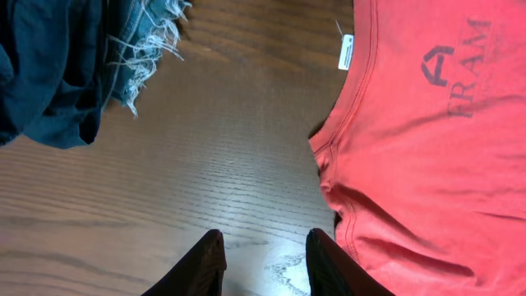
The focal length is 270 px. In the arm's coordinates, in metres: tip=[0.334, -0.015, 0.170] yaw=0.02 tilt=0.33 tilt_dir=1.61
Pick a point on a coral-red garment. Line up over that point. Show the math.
Coral-red garment: at (419, 142)
Where the gripper would land: (265, 158)
Error right in the image ≈ 0.156 m
Error up in the image ≈ 0.019 m
Image right, in the arm's axes = (cos(yaw), sin(yaw)) = (cos(0.02), sin(0.02)) = (1.000, 0.020)
Image up, in the arm's axes = (-sin(yaw), cos(yaw)) = (-0.020, 1.000)
Move = error right × image right + error up × image up = 0.156 × (1.000, 0.020) + 0.019 × (-0.020, 1.000) = (0.156, 0.022) m
Target = tip + move = (0.334, -0.015) + (0.156, 0.022) = (0.490, 0.007) m
Length of the move = √(0.156² + 0.022²) = 0.158 m
Lined up before moving (within 0.02 m)? 0.158 ≥ 0.02, so no
